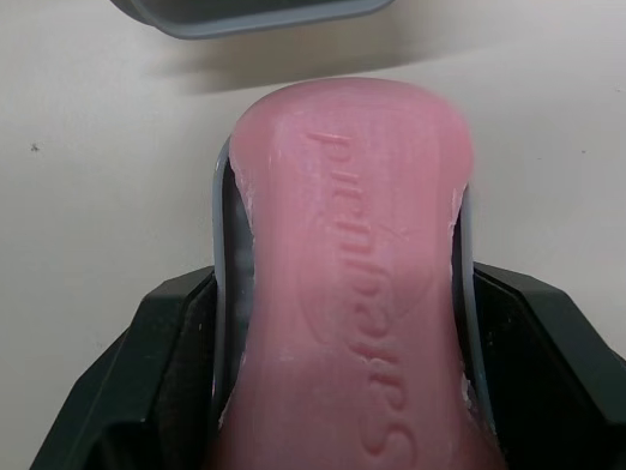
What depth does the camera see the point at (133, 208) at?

About 11.9 cm.

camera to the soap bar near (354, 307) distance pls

About 7.2 cm.

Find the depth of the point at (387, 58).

About 12.2 cm.

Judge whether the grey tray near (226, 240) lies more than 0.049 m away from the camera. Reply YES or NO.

YES.

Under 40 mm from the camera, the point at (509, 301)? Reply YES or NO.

NO.

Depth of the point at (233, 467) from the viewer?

About 6.8 cm.

